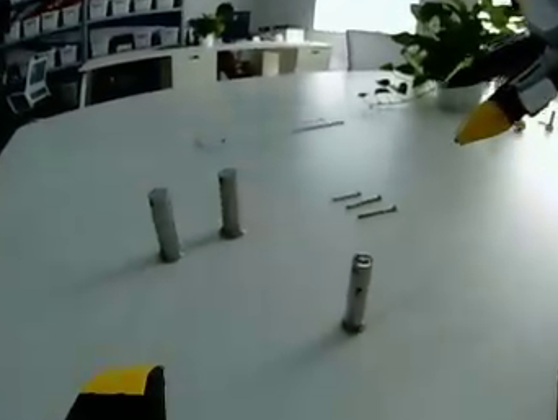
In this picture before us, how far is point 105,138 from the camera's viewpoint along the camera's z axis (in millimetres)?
629

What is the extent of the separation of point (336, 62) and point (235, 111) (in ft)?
11.60

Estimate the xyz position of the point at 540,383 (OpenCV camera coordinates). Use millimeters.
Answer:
(179, 125, 170)

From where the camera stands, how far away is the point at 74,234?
34.6 centimetres

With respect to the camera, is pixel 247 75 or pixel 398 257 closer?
pixel 398 257

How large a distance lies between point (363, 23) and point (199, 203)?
3711mm

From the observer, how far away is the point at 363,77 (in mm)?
1237

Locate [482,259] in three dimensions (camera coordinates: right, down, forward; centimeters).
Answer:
(19.9, 4.9, 29.7)

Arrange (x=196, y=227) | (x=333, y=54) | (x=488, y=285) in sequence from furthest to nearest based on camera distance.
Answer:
(x=333, y=54), (x=196, y=227), (x=488, y=285)

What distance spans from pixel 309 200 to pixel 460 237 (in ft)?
0.58

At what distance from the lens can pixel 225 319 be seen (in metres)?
0.25

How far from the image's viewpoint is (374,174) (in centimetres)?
46.5

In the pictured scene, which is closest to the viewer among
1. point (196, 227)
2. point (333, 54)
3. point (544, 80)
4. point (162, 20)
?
point (544, 80)

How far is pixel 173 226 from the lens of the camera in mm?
299

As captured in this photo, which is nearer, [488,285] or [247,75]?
[488,285]

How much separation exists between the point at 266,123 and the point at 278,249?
405 mm

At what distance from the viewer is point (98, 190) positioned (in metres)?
0.43

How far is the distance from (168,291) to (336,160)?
1.054ft

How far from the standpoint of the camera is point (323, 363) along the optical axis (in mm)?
212

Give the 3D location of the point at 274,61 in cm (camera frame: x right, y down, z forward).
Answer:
(-9.9, -158.4, 349.4)

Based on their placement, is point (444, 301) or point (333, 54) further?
point (333, 54)

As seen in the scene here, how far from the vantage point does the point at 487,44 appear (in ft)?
2.35

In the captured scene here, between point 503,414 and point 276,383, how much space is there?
0.15m
